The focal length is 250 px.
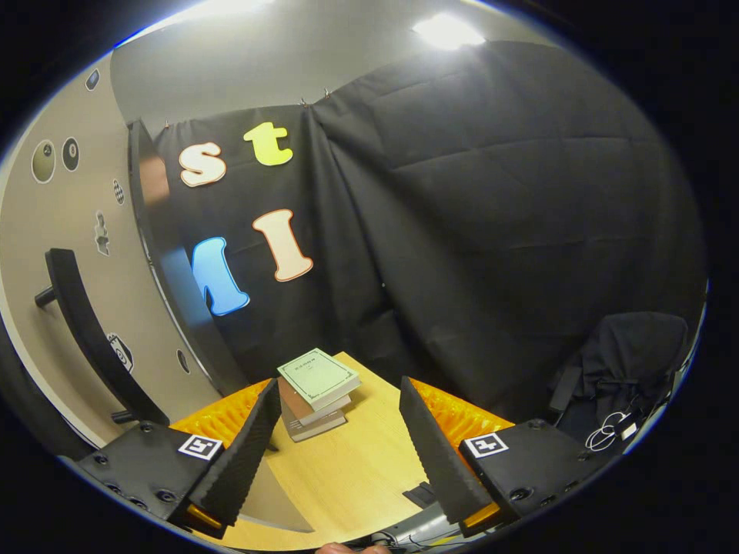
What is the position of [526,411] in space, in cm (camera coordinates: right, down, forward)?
(63.0, 56.9, 66.7)

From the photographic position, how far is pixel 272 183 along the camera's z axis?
89.7cm

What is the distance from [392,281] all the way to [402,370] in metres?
0.489

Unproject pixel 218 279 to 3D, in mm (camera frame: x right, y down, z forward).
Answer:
(-529, 8, 744)

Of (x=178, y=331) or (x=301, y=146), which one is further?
(x=301, y=146)

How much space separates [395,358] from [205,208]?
1.063 meters

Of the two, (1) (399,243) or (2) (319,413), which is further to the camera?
(1) (399,243)

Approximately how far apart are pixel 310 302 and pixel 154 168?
79.0 cm

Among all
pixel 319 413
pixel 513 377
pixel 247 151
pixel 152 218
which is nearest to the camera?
pixel 152 218

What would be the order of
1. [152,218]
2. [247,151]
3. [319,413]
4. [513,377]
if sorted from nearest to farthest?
[152,218], [319,413], [513,377], [247,151]

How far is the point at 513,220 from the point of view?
23.99 inches

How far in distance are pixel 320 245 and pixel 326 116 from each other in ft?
2.362

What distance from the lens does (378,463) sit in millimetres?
423

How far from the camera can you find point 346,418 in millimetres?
592

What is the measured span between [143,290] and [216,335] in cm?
35.4

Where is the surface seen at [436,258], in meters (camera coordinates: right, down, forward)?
(0.224, -0.071, 0.797)

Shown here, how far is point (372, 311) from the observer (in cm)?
102.2

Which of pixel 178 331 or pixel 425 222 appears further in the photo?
pixel 425 222

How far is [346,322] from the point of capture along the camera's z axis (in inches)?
40.97

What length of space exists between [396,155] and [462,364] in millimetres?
881

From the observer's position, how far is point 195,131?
2.215ft

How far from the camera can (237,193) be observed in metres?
0.808

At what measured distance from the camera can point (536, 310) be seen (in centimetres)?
62.4
